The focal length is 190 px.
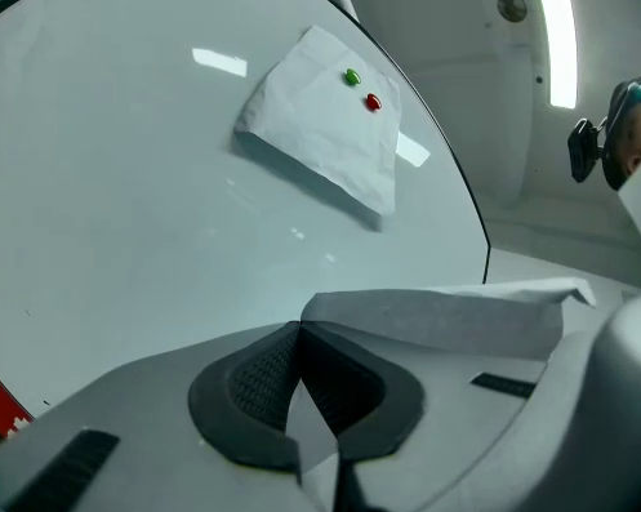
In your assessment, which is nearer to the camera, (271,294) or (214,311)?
(214,311)

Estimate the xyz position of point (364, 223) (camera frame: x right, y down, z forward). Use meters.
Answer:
(0.052, -0.037, 0.225)

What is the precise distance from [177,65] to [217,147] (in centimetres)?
10.8

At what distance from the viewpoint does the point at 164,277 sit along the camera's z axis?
0.118m

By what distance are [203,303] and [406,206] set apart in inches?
11.13

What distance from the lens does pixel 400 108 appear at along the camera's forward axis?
29.1cm

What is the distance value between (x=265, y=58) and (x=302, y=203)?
0.186 m

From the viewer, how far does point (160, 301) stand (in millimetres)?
116

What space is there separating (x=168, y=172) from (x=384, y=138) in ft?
0.922

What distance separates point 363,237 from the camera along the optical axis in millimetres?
223

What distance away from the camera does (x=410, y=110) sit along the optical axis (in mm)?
318

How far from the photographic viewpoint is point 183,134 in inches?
4.65

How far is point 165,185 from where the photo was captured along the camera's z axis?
11.5 centimetres

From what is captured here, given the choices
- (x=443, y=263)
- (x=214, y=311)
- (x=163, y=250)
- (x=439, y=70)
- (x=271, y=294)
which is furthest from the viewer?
(x=439, y=70)

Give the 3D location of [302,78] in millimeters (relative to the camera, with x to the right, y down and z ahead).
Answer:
(-17, -214, 176)

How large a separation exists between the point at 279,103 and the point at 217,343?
9.13 inches

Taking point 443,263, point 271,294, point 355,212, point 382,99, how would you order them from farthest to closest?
point 443,263 → point 382,99 → point 355,212 → point 271,294

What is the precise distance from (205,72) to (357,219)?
0.749ft

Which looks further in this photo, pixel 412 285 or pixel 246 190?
pixel 412 285

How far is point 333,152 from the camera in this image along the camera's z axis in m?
0.193

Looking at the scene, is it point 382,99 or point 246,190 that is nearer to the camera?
point 246,190

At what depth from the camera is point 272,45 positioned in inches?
6.13

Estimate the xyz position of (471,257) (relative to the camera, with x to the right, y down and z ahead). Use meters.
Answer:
(0.381, 0.014, 0.439)
